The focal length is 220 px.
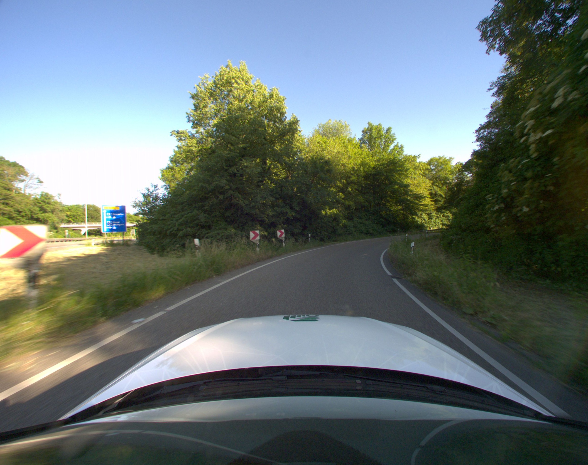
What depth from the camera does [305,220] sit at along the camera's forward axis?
22123 millimetres

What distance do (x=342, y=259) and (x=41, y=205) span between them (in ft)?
339

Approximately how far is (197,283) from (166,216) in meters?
15.7

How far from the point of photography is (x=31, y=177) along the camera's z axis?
226ft

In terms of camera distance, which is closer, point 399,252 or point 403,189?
point 399,252

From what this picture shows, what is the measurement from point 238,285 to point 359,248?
46.1 ft

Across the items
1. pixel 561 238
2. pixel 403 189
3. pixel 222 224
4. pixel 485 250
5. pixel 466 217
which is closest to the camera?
pixel 561 238

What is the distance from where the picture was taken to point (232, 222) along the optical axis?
797 inches

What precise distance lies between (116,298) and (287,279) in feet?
13.4

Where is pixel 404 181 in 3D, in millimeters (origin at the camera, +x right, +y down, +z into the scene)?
(19700, -9056, 40647)

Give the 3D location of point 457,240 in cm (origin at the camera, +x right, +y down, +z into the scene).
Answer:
(966, 57, 1336)

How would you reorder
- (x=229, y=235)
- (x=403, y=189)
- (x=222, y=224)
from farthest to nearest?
(x=403, y=189) > (x=222, y=224) > (x=229, y=235)

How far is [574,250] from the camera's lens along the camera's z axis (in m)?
6.00

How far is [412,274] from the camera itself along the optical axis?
6319mm

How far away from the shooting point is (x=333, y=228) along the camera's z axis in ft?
91.8

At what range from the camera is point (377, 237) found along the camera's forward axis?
31784 mm

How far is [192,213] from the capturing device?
17.5 meters

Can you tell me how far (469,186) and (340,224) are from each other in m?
18.2

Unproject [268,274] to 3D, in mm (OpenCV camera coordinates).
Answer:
(-977, 1442, 7370)

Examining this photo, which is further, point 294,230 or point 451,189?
point 451,189

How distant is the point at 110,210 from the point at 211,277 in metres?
34.0

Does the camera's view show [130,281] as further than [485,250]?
No

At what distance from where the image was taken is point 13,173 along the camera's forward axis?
68.7m
